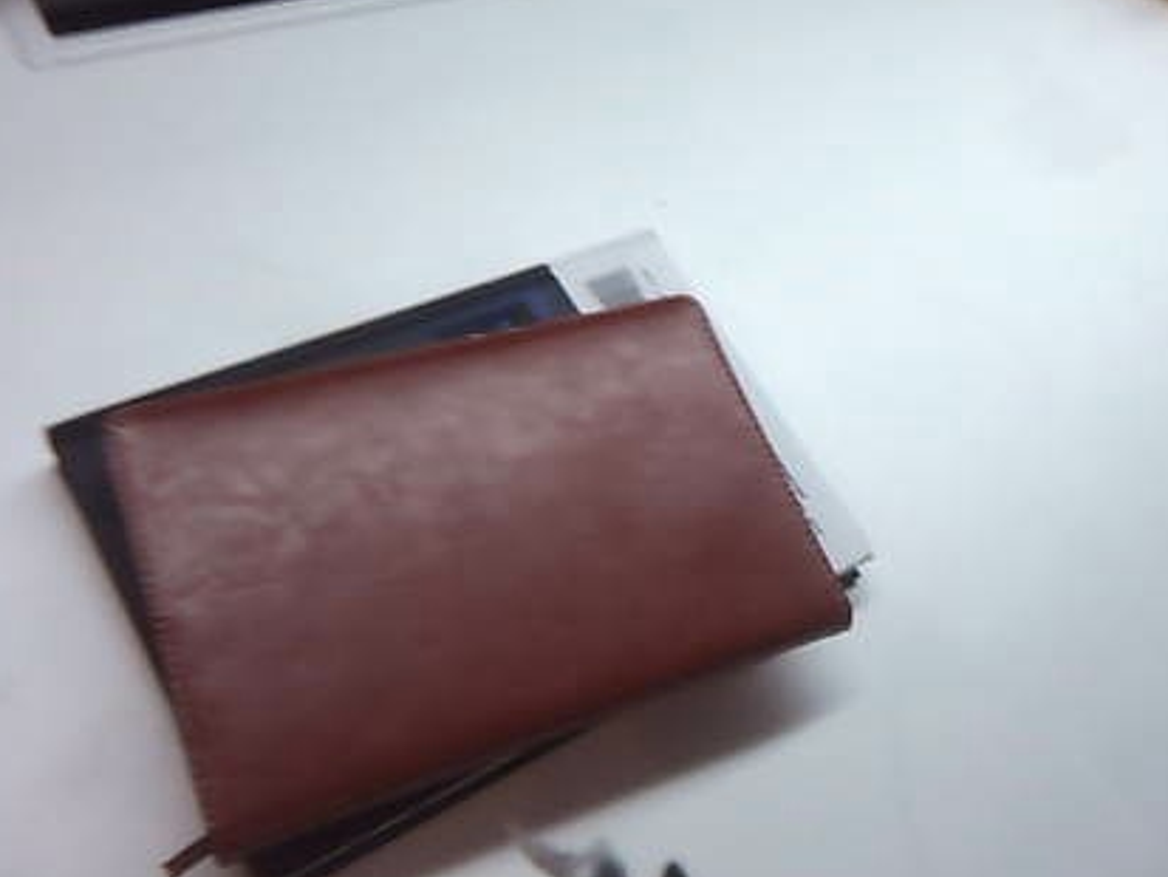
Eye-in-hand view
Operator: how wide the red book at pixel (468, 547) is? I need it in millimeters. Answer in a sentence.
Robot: The real width of the red book at pixel (468, 547) is roughly 149 millimeters.
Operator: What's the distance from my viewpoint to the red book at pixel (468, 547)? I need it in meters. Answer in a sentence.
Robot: The red book at pixel (468, 547) is at a depth of 0.435 meters.
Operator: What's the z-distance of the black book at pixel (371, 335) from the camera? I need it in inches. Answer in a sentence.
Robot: The black book at pixel (371, 335) sits 19.5 inches from the camera.
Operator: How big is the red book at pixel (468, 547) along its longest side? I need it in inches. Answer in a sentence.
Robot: Along its longest axis, the red book at pixel (468, 547) measures 8.7 inches.
